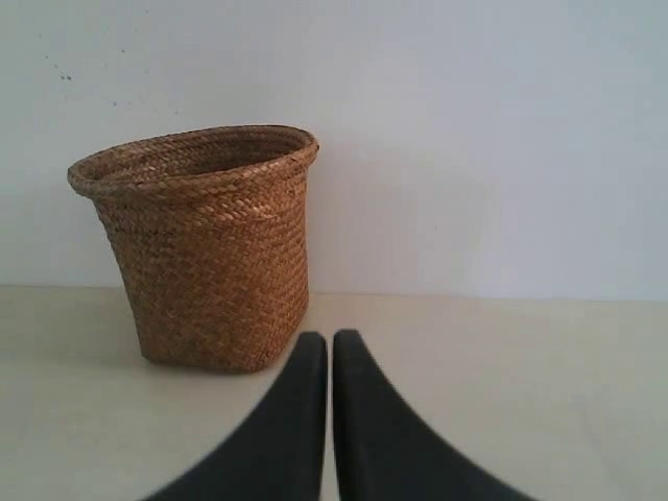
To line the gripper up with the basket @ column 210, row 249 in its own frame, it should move 11 centimeters left and 11 centimeters down.
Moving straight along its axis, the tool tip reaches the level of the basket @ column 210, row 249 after 34 centimeters.
